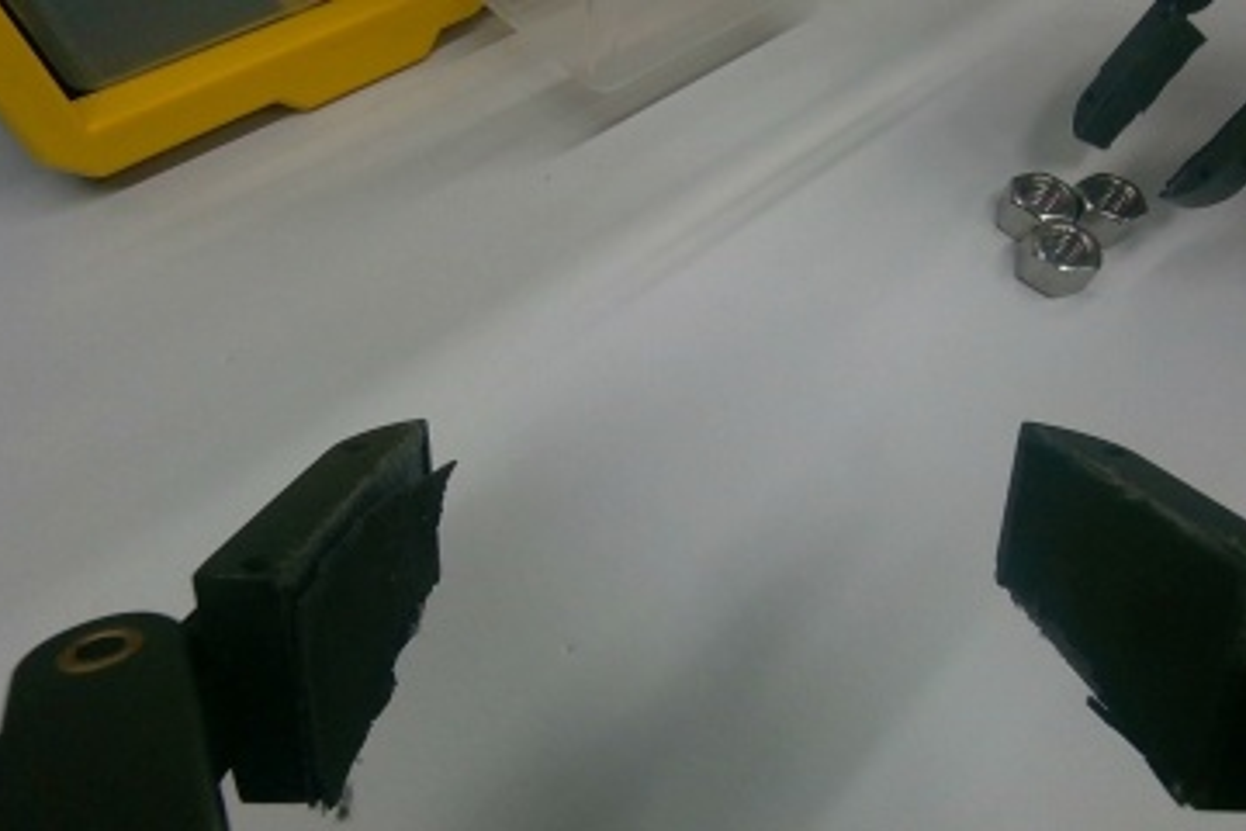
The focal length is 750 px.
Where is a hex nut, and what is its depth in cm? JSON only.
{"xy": [1116, 206], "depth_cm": 24.1}
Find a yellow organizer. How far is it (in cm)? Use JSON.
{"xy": [320, 53], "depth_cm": 25.4}
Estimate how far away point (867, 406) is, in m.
0.21
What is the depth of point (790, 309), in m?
0.23
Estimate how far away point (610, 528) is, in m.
0.19
